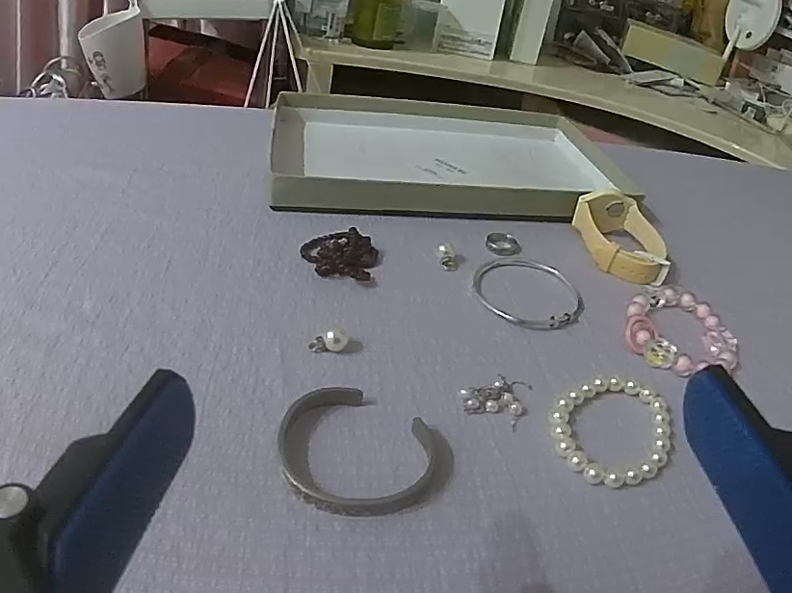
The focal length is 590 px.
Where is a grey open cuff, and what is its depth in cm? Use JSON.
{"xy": [363, 452], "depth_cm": 23.5}
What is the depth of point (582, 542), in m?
0.207
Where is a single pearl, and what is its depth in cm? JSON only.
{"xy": [331, 340], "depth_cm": 28.7}
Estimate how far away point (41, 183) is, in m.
0.376
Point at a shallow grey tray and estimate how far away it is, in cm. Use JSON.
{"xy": [290, 158], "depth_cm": 47.9}
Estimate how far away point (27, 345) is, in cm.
23.9
